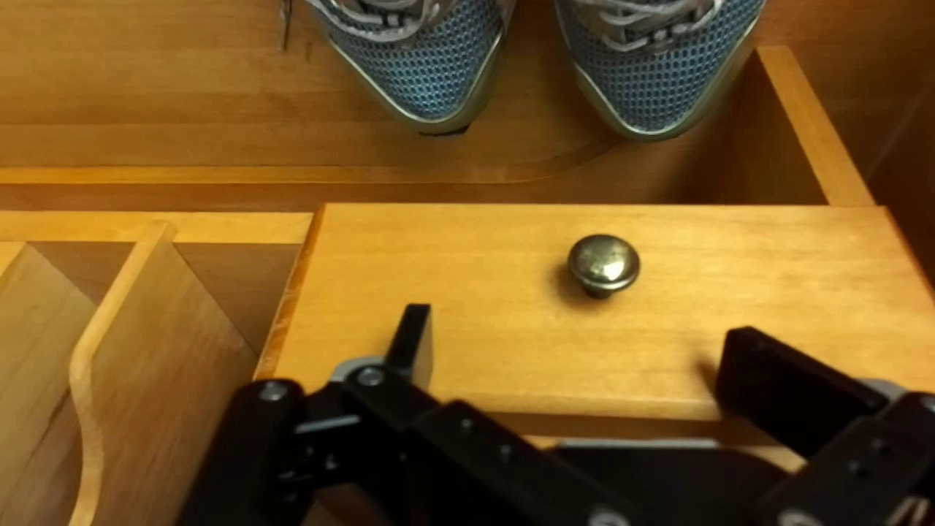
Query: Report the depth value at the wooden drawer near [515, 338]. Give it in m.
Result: 0.167
